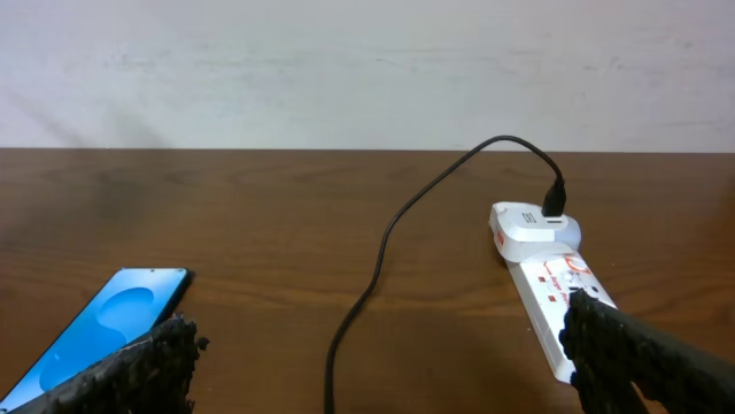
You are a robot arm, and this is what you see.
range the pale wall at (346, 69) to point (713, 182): 21.5 inches
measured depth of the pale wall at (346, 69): 22.1 inches
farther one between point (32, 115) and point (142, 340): point (32, 115)
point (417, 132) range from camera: 23.8 inches
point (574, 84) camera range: 21.7 inches
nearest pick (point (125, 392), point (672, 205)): point (125, 392)
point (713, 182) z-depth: 20.3 inches
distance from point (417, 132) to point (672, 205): 13.9 inches
